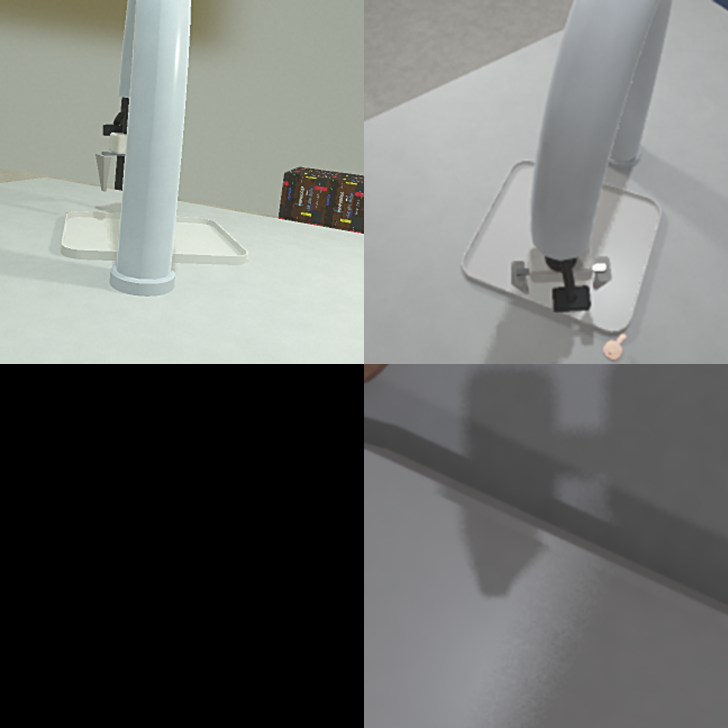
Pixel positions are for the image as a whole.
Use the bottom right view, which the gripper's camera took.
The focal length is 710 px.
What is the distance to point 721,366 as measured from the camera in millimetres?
165

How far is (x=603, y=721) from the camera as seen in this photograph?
17.7 cm

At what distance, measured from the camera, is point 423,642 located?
180 mm

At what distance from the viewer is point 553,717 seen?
0.178 meters

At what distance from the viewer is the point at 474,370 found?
173 mm

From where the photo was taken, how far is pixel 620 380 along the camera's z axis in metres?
0.169

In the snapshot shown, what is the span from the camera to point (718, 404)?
167 mm

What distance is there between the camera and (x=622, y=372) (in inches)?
6.63
